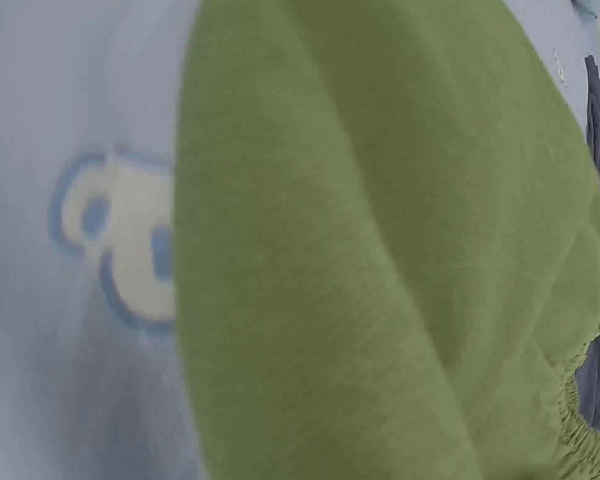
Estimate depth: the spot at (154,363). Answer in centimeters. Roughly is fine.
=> Roughly 7 centimeters.
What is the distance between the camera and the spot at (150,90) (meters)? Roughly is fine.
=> Looks like 0.07 meters.
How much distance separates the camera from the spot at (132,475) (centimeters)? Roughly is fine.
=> Close to 6 centimeters.
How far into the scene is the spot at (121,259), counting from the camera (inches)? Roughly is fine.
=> The depth is 3 inches.
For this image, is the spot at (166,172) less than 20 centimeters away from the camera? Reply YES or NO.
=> YES.
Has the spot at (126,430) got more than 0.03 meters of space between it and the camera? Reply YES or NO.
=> YES.
